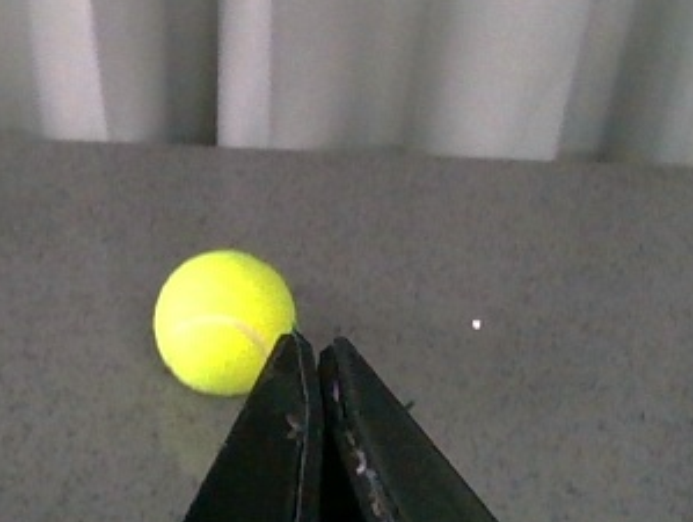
Of the point at (114, 321) and the point at (485, 261), the one in front from the camera's view is the point at (114, 321).
Of the two, the point at (376, 474) and the point at (135, 209), the one nearest the camera is the point at (376, 474).
Measured in 3D, the distance from the point at (485, 261) to the point at (135, 209) is 0.213 m.
The 3D distance between the point at (316, 38) and the point at (114, 321) comes to 0.227 m.
The estimated depth of the point at (267, 138) from the camera is 0.623 m.
The camera is separated from the point at (89, 200) by 0.568 m.
Measured from the camera, the point at (316, 38) is 0.585 m away.
